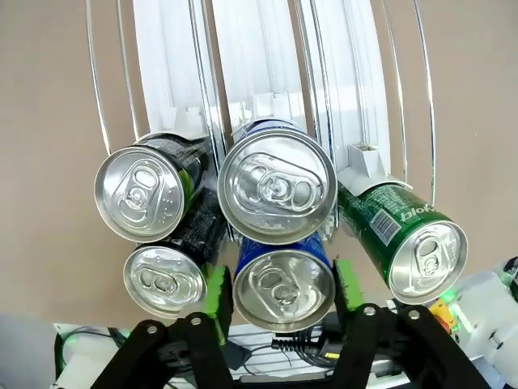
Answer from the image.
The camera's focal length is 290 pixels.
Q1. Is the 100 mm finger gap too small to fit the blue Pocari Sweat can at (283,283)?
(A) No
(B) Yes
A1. A

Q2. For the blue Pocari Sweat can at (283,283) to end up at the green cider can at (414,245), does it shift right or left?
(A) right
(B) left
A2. A

